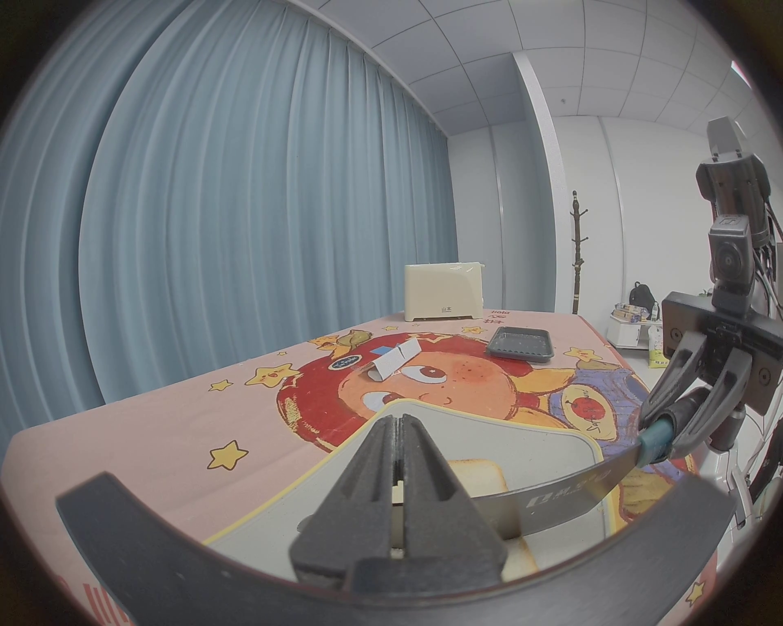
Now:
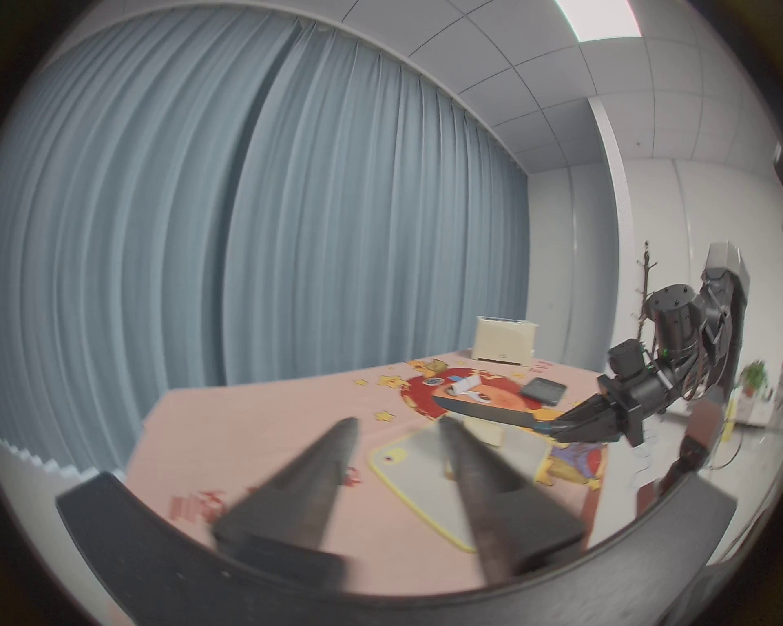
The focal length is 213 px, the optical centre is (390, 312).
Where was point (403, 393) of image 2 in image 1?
[284, 393]
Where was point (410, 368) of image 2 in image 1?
[313, 348]
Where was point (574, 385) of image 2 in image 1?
[553, 330]
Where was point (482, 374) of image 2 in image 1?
[422, 337]
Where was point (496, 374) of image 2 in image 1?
[442, 334]
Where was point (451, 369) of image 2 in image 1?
[376, 338]
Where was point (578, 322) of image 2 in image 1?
[512, 278]
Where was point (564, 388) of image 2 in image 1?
[544, 334]
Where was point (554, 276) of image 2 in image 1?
[482, 235]
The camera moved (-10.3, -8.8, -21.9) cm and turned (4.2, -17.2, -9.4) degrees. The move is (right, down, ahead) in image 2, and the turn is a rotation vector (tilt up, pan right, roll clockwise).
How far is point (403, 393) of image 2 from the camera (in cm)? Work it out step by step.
Same point in image 1: (284, 393)
Lens distortion: too large to triangulate
Depth ≈ 48.3 cm
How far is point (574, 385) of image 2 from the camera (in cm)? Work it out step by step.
Same point in image 1: (553, 330)
Lens distortion: too large to triangulate
Depth ≈ 50.5 cm
